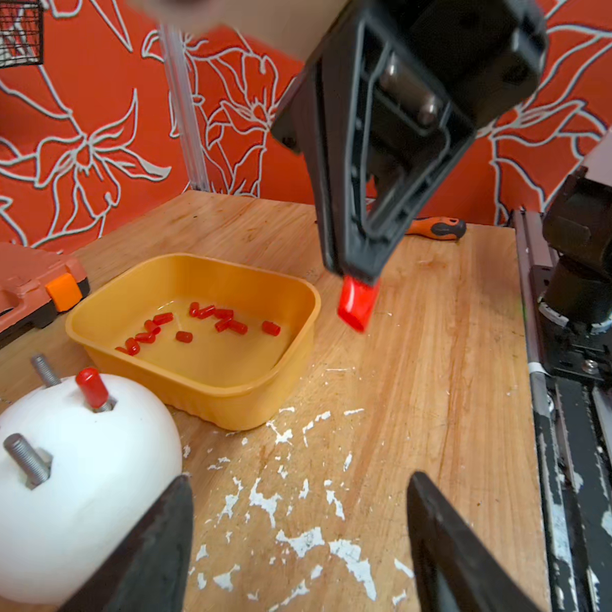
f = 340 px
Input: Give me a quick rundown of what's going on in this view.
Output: A black gripper is holding a small red sleeve above a worn wooden tabletop. More red sleeves lie in a yellow tray, and a white rounded object with threaded studs sits at the left, one stud already covered in red.
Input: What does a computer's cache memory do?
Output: It keeps frequently used data close to the processor so it can be accessed faster.
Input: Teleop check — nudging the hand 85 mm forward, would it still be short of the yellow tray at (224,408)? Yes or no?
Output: Yes.
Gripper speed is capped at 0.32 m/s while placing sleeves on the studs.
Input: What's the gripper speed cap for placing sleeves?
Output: The cap is 0.32 m/s.
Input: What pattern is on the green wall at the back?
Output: The wall is red-orange, with white flower outlines.
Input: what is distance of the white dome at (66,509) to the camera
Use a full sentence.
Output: The depth of the white dome at (66,509) is 168 mm.
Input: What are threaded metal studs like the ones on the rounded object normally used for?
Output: They are used to fasten parts together, usually with nuts.
